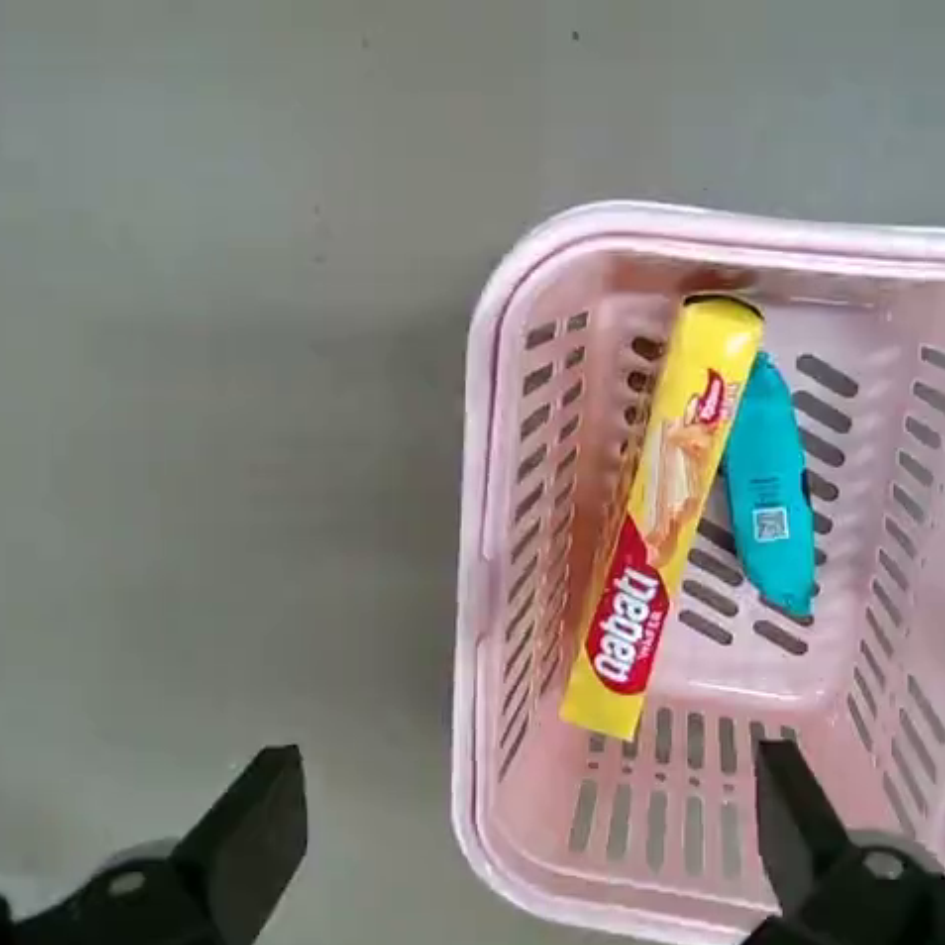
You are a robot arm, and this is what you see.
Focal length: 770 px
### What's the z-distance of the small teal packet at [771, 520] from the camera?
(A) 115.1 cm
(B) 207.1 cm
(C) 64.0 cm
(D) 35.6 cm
D

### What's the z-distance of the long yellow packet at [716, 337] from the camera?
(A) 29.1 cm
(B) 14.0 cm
A

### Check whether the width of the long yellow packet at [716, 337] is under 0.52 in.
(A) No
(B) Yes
A

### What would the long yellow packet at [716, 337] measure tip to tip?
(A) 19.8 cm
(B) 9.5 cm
A

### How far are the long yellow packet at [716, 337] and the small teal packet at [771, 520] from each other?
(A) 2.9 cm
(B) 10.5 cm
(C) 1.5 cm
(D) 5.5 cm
B

